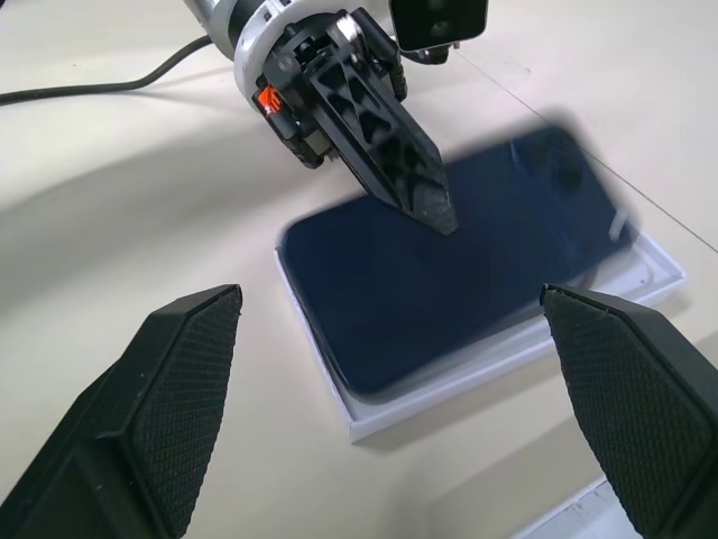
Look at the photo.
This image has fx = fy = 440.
Compare the surface at (397,82) with the surface at (293,81): which one is closer to the camera?
Answer:
surface at (293,81)
Compare the surface at (649,341) with the surface at (416,203): which one is closer to the camera?
Answer:
surface at (649,341)
Compare the surface at (242,46) with the surface at (113,274): which one is closer to the camera?
Answer:
surface at (242,46)
How far does the surface at (701,332) lie from the point of view of this shot? In inches, please.
Answer:
8
The surface at (113,274) is how far from the surface at (397,82)? In inches, please.
Answer:
7
Tell me the distance between the surface at (416,203) and the surface at (293,81). In inches, please.
Answer:
3
